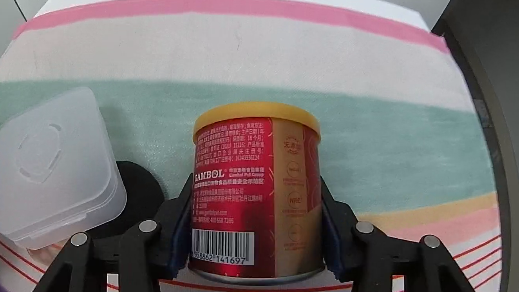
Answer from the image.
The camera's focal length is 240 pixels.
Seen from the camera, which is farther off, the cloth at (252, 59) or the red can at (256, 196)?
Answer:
The cloth, it's more distant.
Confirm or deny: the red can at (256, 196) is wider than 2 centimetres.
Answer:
Yes.
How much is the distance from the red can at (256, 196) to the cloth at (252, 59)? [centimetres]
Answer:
roughly 11.2 centimetres
